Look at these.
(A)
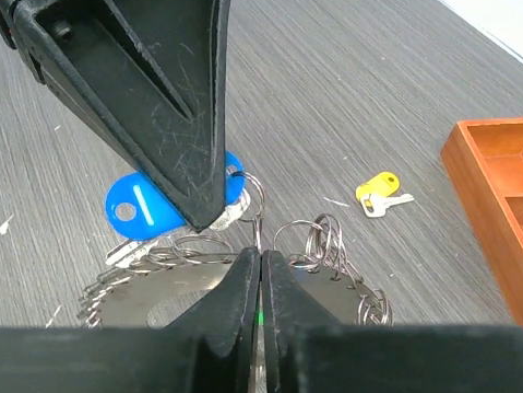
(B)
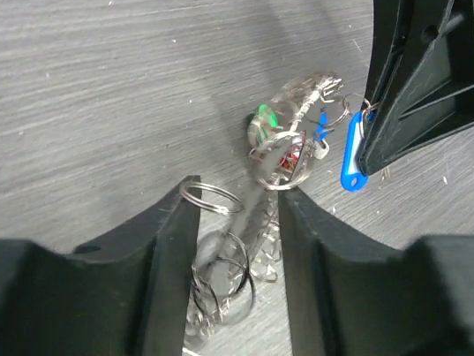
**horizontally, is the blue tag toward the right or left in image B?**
Right.

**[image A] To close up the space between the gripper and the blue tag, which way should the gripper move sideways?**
Left.

